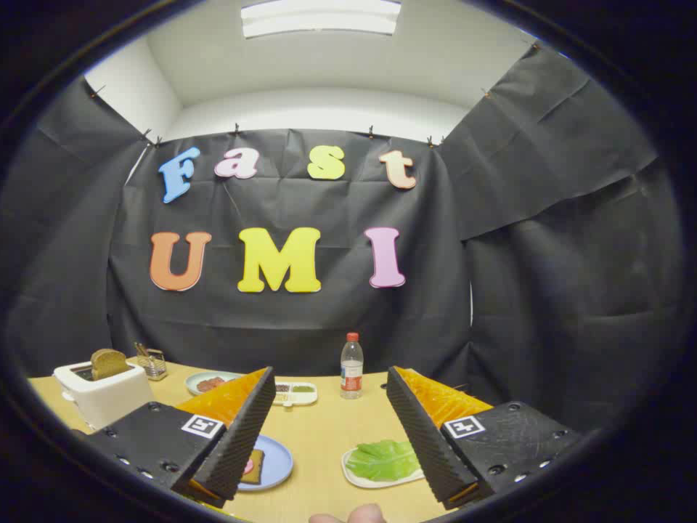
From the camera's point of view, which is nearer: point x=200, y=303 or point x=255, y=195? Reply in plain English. Out of point x=200, y=303 and point x=255, y=195, closest to the camera is point x=200, y=303.
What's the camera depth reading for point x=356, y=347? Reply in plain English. The depth of point x=356, y=347 is 23.6 inches.
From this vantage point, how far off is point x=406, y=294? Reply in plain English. The distance from the camera to point x=406, y=294 is 41.6 inches.
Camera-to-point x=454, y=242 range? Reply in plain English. The distance from the camera to point x=454, y=242 is 42.9 inches.
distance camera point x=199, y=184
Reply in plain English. Along the camera's viewing axis, point x=199, y=184 is 37.6 inches out.
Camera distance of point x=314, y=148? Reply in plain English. Seen from the camera, point x=314, y=148 lies at a depth of 44.9 inches.
